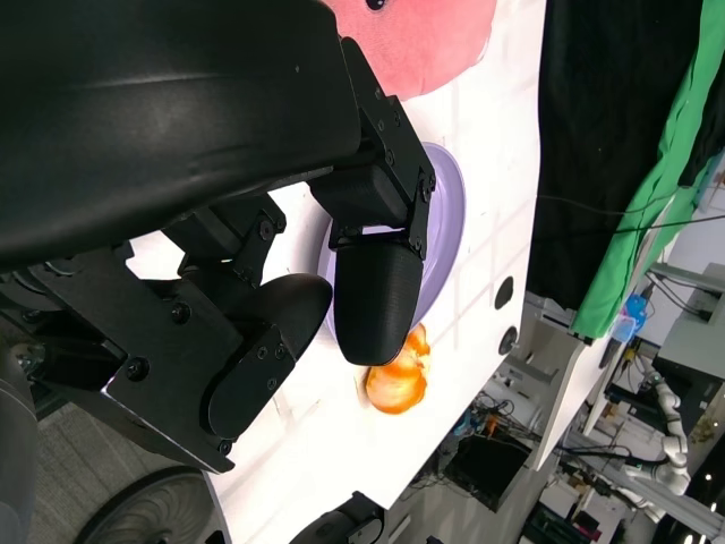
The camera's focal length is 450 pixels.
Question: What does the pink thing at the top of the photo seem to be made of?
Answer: Soft plush fabric

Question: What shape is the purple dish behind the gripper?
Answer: Round

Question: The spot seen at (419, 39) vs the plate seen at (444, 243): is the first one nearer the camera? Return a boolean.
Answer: true

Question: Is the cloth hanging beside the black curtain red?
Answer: No, the cloth beside the black curtain is green.

